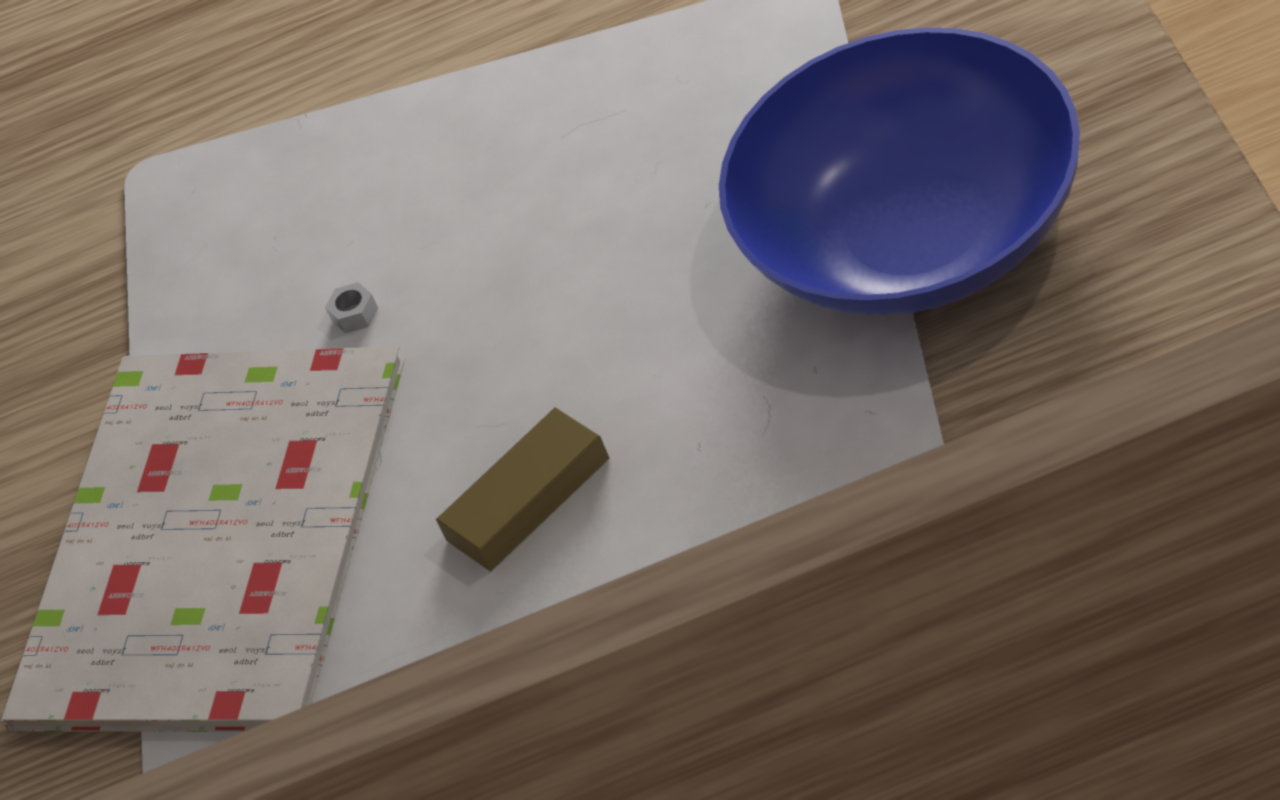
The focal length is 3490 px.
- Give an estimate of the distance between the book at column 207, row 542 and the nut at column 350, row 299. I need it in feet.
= 0.5
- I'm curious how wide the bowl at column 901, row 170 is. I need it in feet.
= 0.5
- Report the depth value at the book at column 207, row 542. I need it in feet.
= 4.9
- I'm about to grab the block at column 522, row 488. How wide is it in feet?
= 0.1
